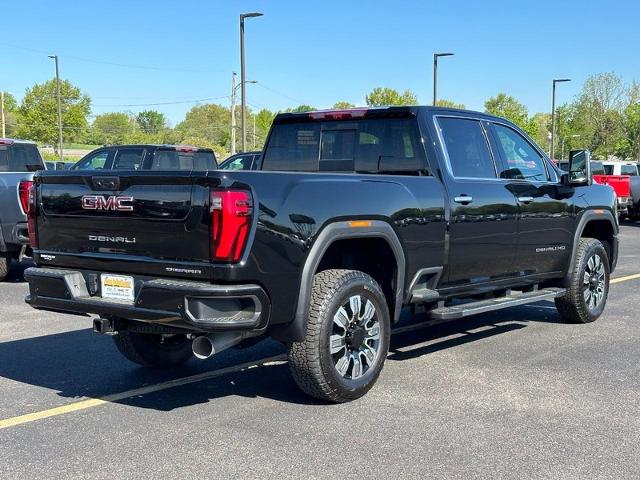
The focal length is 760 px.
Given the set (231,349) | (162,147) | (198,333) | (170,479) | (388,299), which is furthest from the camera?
(162,147)

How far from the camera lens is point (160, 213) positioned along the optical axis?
14.4 feet

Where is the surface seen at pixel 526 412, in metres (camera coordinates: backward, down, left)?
(-4.79, 1.08, -1.30)

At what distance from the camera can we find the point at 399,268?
5273 millimetres

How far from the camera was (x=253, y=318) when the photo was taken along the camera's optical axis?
14.1 feet

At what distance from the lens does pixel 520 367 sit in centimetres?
595

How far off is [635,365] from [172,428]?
12.1 feet

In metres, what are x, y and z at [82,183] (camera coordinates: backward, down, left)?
(-4.77, -0.35, 1.49)

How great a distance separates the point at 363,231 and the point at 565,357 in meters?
2.44

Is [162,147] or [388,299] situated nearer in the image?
[388,299]

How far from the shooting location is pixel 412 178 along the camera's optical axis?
548 centimetres

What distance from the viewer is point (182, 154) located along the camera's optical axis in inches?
570

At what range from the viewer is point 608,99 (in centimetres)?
6462

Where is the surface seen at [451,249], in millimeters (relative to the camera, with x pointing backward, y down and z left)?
(-5762, 72, -993)

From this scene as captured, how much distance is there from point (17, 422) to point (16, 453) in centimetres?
57

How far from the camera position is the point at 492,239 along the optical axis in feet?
20.3

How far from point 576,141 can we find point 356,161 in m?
67.7

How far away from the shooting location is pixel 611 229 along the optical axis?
26.6 feet

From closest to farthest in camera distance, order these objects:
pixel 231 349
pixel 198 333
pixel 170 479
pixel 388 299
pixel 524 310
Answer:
pixel 170 479 < pixel 198 333 < pixel 388 299 < pixel 231 349 < pixel 524 310

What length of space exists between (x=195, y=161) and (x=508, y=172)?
911 cm

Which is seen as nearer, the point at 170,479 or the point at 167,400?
the point at 170,479

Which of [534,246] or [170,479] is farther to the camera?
[534,246]

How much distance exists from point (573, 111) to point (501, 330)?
69808mm
